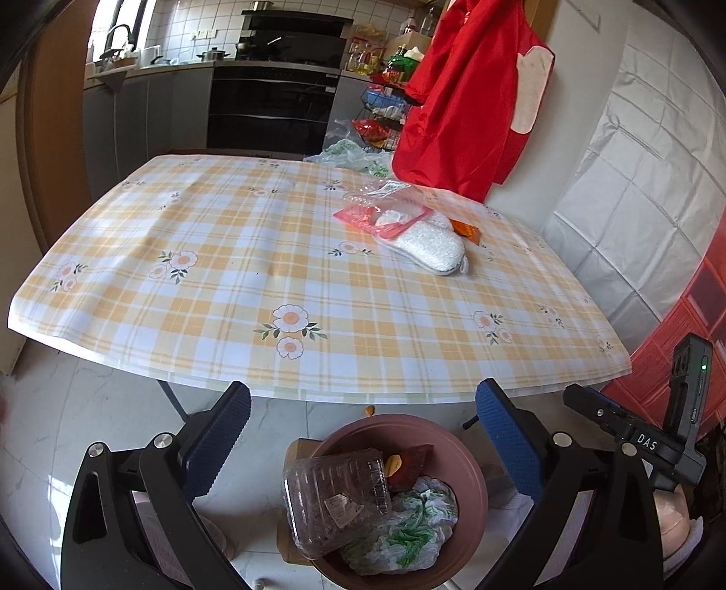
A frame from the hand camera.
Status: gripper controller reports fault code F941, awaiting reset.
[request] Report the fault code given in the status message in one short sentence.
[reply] The fault code is F941.
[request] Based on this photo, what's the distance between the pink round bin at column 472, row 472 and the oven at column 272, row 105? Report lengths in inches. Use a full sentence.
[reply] In the real scene, the pink round bin at column 472, row 472 and the oven at column 272, row 105 are separated by 86.2 inches, point to point.
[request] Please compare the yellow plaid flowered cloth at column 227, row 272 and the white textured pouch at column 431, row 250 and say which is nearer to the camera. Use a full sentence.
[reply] When the yellow plaid flowered cloth at column 227, row 272 and the white textured pouch at column 431, row 250 are compared by distance to the camera, the closer is the yellow plaid flowered cloth.
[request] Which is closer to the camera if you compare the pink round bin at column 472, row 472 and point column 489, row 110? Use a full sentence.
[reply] When the pink round bin at column 472, row 472 and point column 489, row 110 are compared by distance to the camera, the closer is the pink round bin at column 472, row 472.
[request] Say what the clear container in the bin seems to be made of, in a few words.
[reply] Thin transparent plastic
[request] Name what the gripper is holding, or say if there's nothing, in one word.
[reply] Nothing
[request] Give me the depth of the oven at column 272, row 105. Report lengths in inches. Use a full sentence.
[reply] The camera is separated from the oven at column 272, row 105 by 60.9 inches.
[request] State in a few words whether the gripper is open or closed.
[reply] It is open
